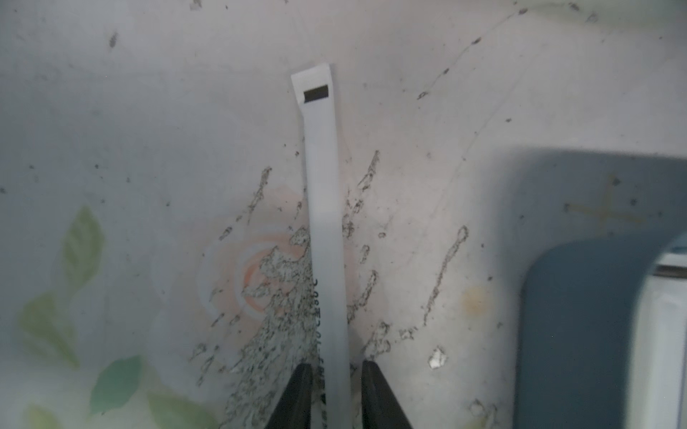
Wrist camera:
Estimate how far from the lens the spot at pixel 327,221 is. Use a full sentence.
The spot at pixel 327,221 is at a depth of 94 mm.
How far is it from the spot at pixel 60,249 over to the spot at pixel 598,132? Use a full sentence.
The Euclidean distance from the spot at pixel 60,249 to the spot at pixel 598,132 measures 221 mm.
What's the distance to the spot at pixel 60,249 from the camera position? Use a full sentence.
The camera is separated from the spot at pixel 60,249 by 96 mm.
